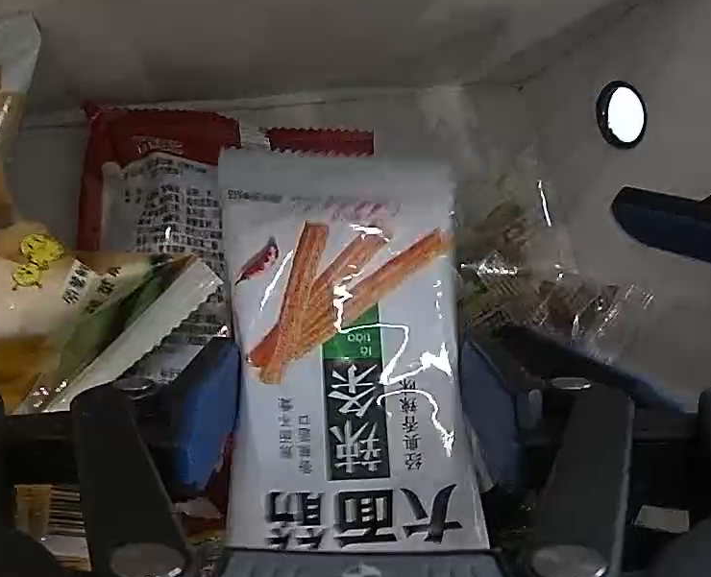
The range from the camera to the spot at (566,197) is 26.4 cm.
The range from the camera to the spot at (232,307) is 15.9 cm.
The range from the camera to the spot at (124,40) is 15.9 cm.
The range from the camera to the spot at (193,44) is 17.1 cm.
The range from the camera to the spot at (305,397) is 14.9 cm.
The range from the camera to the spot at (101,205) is 18.8 cm.
